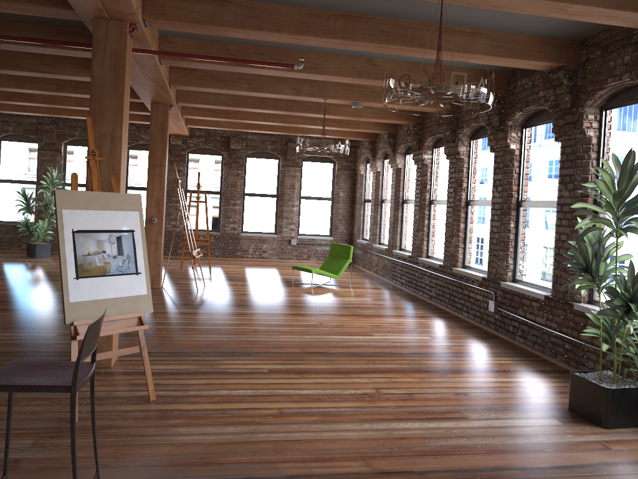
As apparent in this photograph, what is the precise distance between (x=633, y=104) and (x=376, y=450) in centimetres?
403

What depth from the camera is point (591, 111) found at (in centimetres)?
562

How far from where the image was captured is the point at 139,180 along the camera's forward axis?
45.8 ft

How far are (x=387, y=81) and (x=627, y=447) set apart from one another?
3027 mm

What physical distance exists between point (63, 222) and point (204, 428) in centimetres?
175

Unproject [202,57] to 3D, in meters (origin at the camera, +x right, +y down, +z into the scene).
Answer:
(-1.23, -1.65, 5.80)

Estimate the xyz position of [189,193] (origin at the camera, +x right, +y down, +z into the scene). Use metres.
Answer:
(-3.34, -0.52, 14.17)

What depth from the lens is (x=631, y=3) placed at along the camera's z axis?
13.6 feet

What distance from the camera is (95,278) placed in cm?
402

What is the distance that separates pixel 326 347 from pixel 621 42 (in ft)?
13.7

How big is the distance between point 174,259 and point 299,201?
3.54 m

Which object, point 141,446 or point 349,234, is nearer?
point 141,446

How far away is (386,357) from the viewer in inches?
228

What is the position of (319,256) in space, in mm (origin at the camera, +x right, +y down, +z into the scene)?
(25, 1118, 14691)

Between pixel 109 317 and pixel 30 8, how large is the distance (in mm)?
2833

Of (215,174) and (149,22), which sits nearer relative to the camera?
(149,22)

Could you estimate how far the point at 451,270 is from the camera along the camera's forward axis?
8587 millimetres

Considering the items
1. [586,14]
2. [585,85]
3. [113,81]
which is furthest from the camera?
[585,85]

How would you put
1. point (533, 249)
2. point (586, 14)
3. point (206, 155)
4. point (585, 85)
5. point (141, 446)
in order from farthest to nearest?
point (206, 155), point (533, 249), point (585, 85), point (586, 14), point (141, 446)

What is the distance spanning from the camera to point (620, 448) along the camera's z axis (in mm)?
3781

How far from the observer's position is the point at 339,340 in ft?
20.9

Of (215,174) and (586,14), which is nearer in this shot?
(586,14)

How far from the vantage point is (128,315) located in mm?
4125
